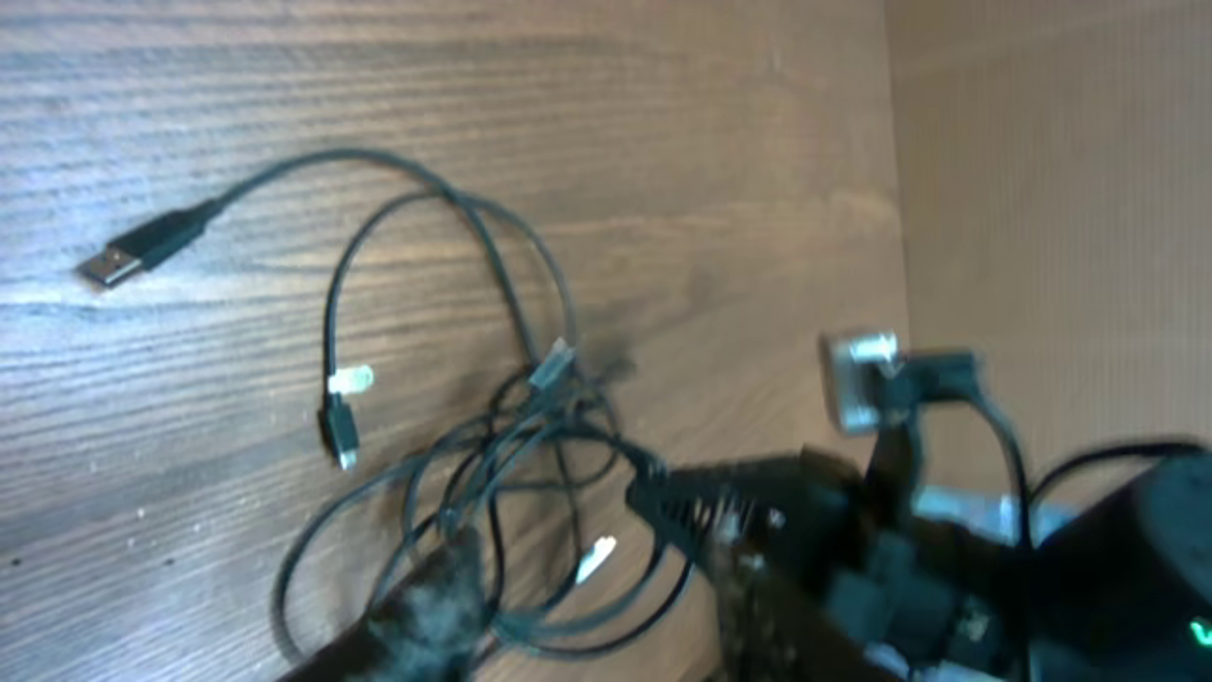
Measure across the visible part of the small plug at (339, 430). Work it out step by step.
True size: about 3.4 cm
Edge pixels: (330, 397), (350, 468)
Apparent size = sqrt((350 - 330)^2 + (468 - 397)^2) = 74 px
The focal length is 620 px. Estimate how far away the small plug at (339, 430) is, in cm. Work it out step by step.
Depth = focal length * true size / apparent size = 620 * 3.4 / 74 = 28.5 cm
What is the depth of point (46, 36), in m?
0.202
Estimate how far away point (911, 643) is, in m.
0.241
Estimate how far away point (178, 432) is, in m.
0.228
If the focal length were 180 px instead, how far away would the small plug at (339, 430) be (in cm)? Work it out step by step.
Depth = focal length * true size / apparent size = 180 * 3.4 / 74 = 8.3 cm
